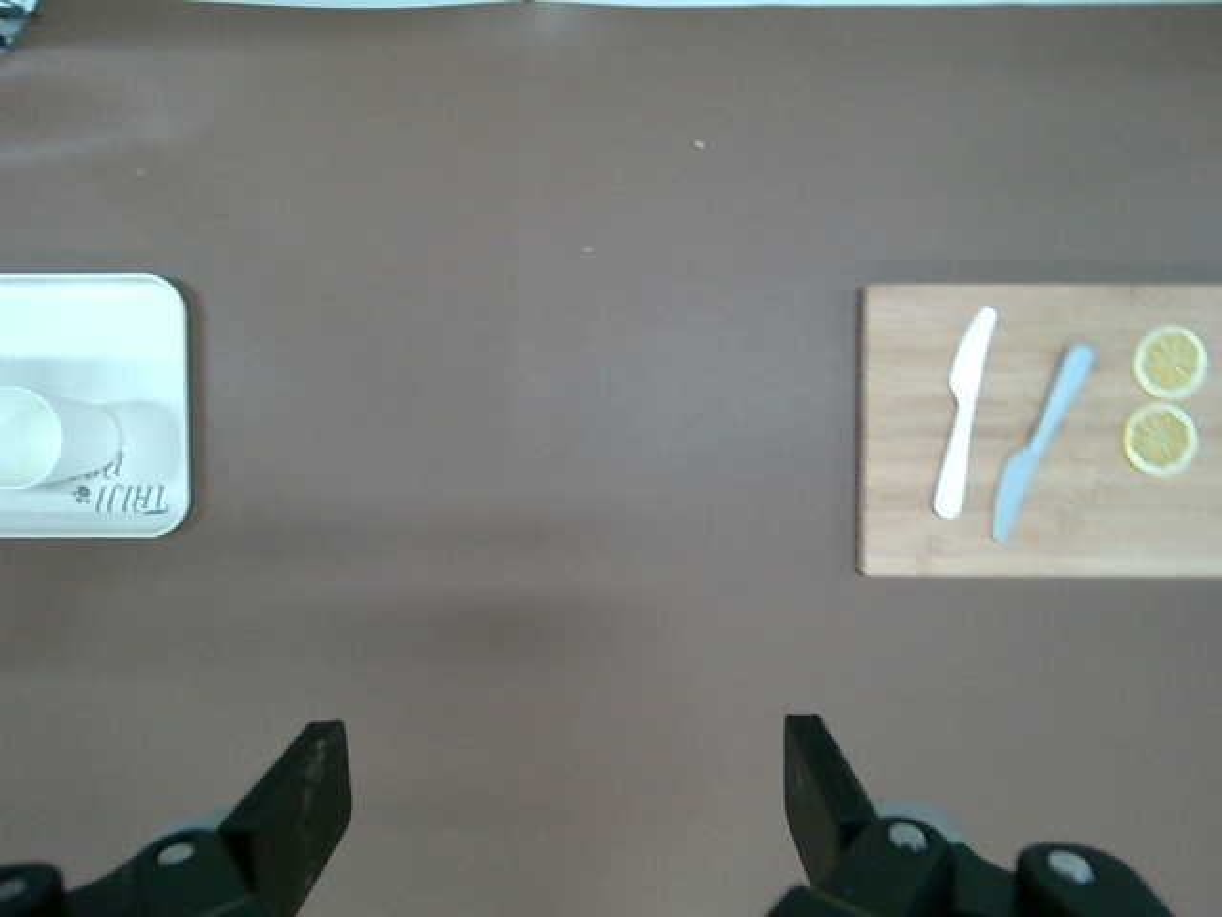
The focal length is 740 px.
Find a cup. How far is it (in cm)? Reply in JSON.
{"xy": [52, 438], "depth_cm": 54.1}
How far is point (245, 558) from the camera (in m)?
0.625
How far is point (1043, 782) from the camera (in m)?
0.623
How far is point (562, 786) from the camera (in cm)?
62.8
